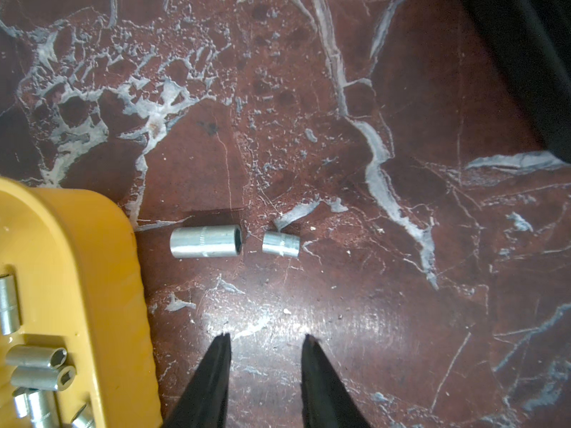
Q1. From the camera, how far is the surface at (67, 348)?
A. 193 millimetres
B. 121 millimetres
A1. A

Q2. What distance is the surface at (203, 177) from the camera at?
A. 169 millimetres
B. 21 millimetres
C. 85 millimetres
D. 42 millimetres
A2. A

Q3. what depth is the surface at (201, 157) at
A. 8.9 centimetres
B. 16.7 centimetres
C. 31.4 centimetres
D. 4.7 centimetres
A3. B

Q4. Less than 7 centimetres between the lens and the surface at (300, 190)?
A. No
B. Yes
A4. A

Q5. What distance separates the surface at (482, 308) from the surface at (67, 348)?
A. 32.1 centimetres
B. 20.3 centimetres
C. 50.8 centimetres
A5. A

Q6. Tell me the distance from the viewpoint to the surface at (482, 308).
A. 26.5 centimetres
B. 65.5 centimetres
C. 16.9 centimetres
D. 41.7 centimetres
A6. C

